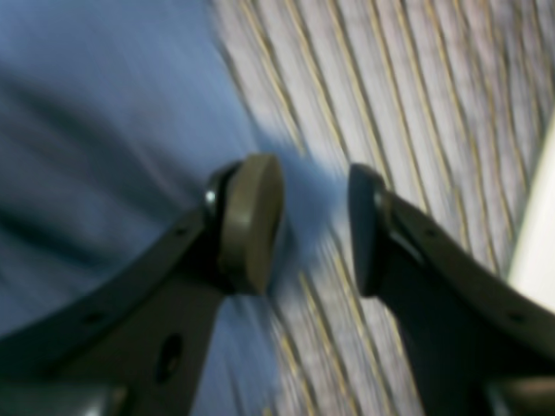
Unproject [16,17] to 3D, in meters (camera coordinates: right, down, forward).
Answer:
(-0.126, -0.093, 0.164)

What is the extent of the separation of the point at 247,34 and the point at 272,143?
6.6 cm

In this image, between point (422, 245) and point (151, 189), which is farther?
point (151, 189)

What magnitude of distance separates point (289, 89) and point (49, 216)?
0.488 ft

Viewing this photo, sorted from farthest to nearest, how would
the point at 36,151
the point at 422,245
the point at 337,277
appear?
the point at 337,277 → the point at 36,151 → the point at 422,245

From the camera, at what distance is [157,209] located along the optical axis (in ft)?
0.601

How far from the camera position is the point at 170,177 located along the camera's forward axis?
18.5 centimetres

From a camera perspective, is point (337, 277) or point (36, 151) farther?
point (337, 277)

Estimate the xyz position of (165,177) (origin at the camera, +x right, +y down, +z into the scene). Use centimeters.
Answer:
(-6.2, -1.7, 18.4)

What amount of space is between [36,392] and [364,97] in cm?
21.8

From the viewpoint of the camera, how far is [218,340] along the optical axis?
187 mm

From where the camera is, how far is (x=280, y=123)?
20.0 centimetres

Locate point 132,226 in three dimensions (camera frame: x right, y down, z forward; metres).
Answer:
(-0.078, 0.010, 0.180)

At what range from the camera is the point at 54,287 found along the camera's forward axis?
0.171 meters

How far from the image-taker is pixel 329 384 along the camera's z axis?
210mm

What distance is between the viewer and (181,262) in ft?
0.253

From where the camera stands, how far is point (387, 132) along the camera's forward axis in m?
0.220

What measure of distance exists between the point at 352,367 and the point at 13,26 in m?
0.272

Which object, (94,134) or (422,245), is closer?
(422,245)

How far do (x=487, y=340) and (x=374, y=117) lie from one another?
190 mm

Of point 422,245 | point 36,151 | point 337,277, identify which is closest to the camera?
point 422,245

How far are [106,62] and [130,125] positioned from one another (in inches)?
1.34

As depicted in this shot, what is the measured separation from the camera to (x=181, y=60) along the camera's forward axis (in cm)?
18.4
